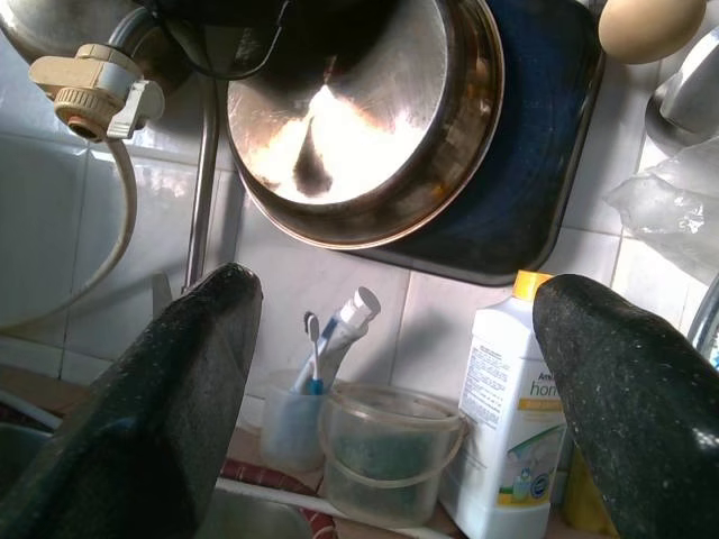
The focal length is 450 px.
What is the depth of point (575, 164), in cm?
40.3
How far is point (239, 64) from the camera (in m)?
0.418
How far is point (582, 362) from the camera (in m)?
0.084
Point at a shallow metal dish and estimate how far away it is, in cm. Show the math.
Pixel: (361, 137)
Edge pixels: (243, 177), (503, 68)
Apparent size = sqrt((503 - 243)^2 + (177 - 68)^2) = 282 px
True size: about 24.6 cm
Depth = focal length * true size / apparent size = 450 * 24.6 / 282 = 39.3 cm
